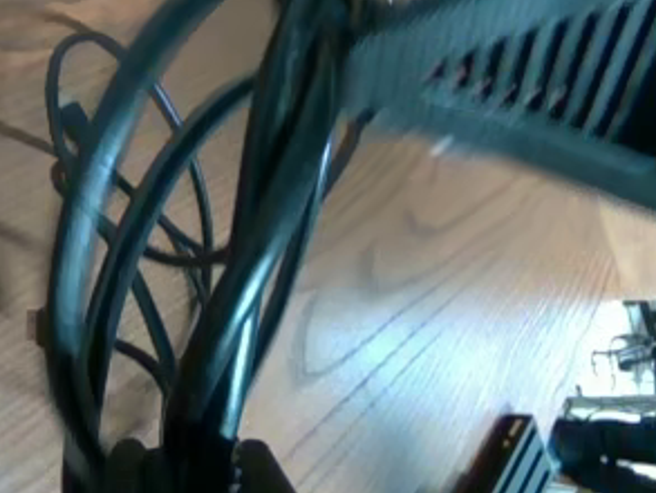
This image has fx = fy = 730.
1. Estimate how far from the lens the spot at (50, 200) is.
30.3 cm.
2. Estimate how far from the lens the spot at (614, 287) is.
93.2 cm.
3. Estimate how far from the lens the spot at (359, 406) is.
47.6 cm.
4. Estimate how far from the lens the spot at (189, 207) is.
37.1 cm.
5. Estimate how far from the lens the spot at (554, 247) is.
79.0 cm.
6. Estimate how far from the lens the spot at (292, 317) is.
43.2 cm.
